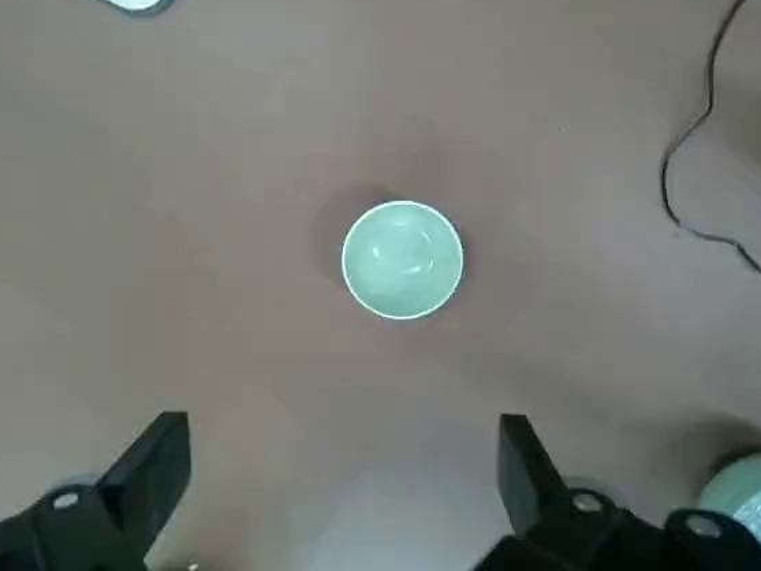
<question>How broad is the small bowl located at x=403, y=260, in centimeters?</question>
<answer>12 centimeters</answer>
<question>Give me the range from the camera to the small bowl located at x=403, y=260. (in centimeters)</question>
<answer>57 centimeters</answer>
